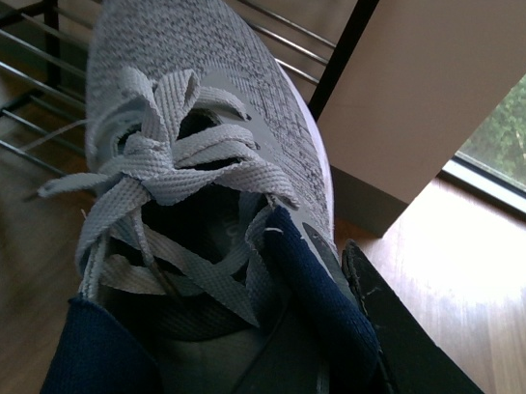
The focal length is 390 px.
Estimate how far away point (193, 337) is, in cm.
10.1
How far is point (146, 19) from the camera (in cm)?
14.9
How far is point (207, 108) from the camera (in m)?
0.116
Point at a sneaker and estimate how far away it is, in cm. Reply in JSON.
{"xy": [215, 292], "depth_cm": 10.1}
